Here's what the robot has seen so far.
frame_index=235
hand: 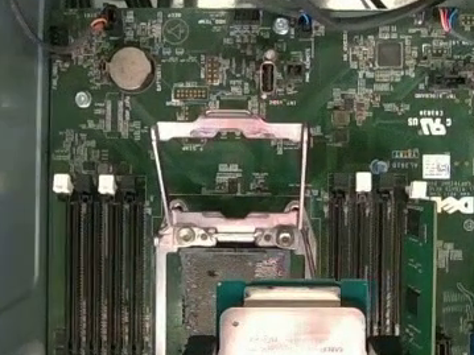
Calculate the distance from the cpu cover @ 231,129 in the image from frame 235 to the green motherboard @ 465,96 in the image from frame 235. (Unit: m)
I'd say 0.112 metres.
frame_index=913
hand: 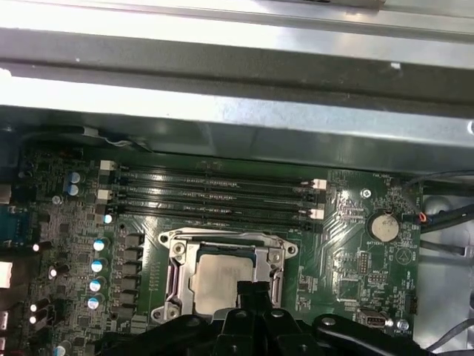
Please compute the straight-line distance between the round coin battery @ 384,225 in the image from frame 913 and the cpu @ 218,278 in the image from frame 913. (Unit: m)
Somewhere around 0.126 metres.
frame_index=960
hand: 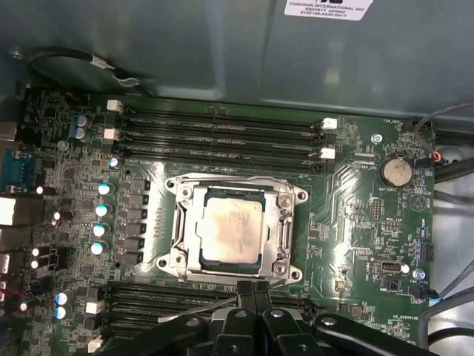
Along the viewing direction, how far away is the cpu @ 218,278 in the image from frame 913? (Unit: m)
It's roughly 0.208 metres from the lens.
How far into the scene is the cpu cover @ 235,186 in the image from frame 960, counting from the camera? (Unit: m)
0.209 metres from the camera.
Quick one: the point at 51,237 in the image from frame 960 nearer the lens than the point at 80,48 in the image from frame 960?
no
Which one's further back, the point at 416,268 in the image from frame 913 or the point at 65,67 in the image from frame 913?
The more distant is the point at 416,268 in the image from frame 913.
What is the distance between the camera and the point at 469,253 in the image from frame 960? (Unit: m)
About 0.222 metres from the camera.
